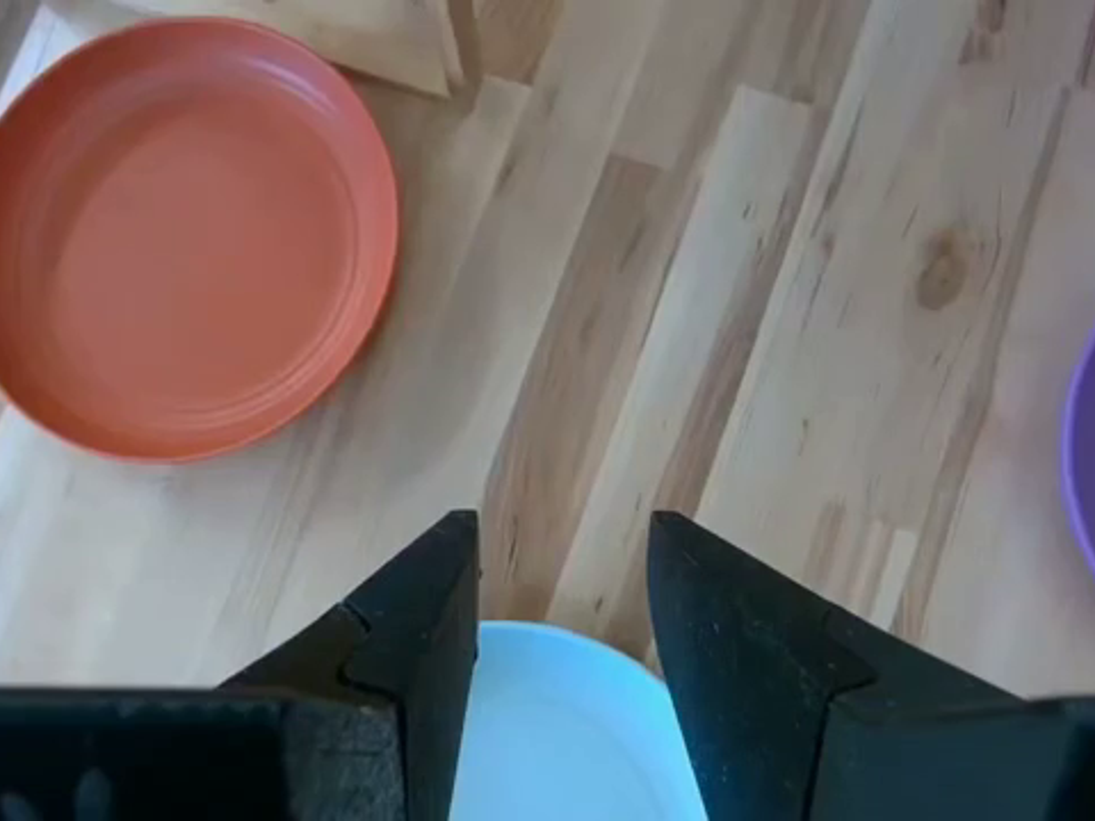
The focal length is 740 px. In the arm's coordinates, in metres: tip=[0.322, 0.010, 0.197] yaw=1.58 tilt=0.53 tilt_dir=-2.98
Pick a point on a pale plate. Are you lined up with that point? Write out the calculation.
Pale plate: pixel (555, 728)
Where the gripper would land: (574, 548)
Offset right in the image ≈ -0.010 m
Offset up in the image ≈ -0.074 m
Image right, in the arm's axes = (cos(yaw), sin(yaw)) = (cos(1.58), sin(1.58)) = (-0.009, 1.000)
Image up, in the arm's axes = (-sin(yaw), cos(yaw)) = (-1.000, -0.009)
Move = offset right × image right + offset up × image up = -0.010 × (-0.009, 1.000) + (-0.074) × (-1.000, -0.009) = (0.074, -0.009) m
Goal = tip + move = (0.322, 0.010) + (0.074, -0.009) = (0.396, 0.001) m
Length of the move = √(0.074² + (-0.009)²) = 0.075 m
Lined up (within 0.02 m)? 0.075 ≥ 0.02, so no
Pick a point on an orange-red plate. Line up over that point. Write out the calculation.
Orange-red plate: pixel (179, 236)
Where the gripper would land: (574, 548)
Offset right in the image ≈ -0.179 m
Offset up in the image ≈ 0.142 m
Image right, in the arm's axes = (cos(yaw), sin(yaw)) = (cos(1.58), sin(1.58)) = (-0.009, 1.000)
Image up, in the arm's axes = (-sin(yaw), cos(yaw)) = (-1.000, -0.009)
Move = offset right × image right + offset up × image up = -0.179 × (-0.009, 1.000) + 0.142 × (-1.000, -0.009) = (-0.140, -0.180) m
Goal = tip + move = (0.322, 0.010) + (-0.140, -0.180) = (0.182, -0.170) m
Length of the move = √((-0.140)² + (-0.180)²) = 0.228 m
Lined up before moving (within 0.02 m)? 0.228 ≥ 0.02, so no
